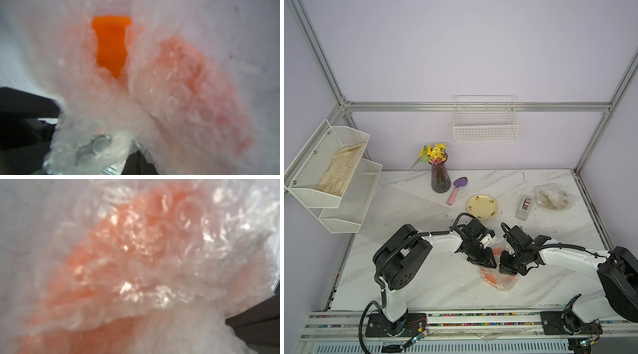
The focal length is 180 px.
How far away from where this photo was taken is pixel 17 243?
6.9cm

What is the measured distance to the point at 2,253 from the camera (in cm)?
6.7

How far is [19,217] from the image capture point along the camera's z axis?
6.8 cm

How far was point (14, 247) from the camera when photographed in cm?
6.9

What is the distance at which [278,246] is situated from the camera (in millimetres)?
198

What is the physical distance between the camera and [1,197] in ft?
0.20

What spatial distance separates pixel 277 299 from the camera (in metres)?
0.09
